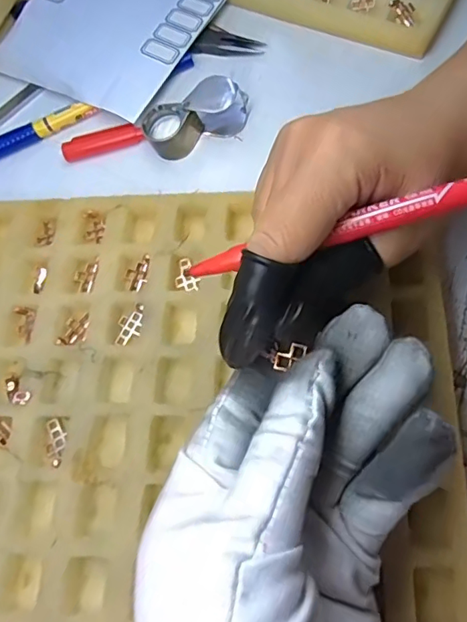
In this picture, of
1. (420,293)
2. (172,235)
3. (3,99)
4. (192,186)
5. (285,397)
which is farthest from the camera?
(3,99)

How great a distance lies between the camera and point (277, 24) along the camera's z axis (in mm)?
295

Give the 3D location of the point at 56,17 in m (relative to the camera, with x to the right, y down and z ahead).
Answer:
(-0.113, -0.187, 0.309)

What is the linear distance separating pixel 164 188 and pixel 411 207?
16.5cm

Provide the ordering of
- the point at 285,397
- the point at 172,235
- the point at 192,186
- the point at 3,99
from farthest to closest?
the point at 3,99
the point at 192,186
the point at 172,235
the point at 285,397

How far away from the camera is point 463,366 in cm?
22.4

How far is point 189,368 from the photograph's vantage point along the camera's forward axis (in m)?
0.24

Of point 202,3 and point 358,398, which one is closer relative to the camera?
point 358,398

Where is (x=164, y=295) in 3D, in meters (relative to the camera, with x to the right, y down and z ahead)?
(-0.031, -0.008, 0.244)

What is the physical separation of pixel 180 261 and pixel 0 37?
206 millimetres

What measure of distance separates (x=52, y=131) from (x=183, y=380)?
0.556 ft

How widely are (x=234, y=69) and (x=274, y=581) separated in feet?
0.86

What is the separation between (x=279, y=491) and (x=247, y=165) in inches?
7.31

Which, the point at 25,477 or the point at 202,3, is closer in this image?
the point at 25,477

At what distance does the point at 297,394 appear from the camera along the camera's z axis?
163mm

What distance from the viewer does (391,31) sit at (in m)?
0.26

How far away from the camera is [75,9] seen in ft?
1.01

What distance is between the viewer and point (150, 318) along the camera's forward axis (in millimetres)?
243

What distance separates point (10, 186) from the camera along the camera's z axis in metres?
0.30

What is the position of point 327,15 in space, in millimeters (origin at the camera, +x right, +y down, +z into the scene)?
(56, -177, 276)

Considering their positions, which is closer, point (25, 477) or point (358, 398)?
point (358, 398)

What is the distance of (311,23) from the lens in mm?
285

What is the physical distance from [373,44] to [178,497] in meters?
0.26
